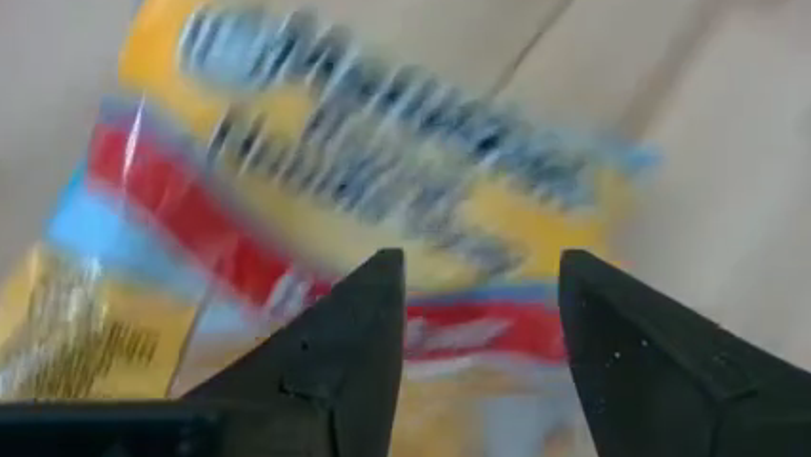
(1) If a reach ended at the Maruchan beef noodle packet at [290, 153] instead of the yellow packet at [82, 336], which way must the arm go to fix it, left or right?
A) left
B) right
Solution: A)
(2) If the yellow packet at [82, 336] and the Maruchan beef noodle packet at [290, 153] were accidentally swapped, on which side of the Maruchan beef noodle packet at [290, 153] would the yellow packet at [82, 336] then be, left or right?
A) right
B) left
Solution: A)
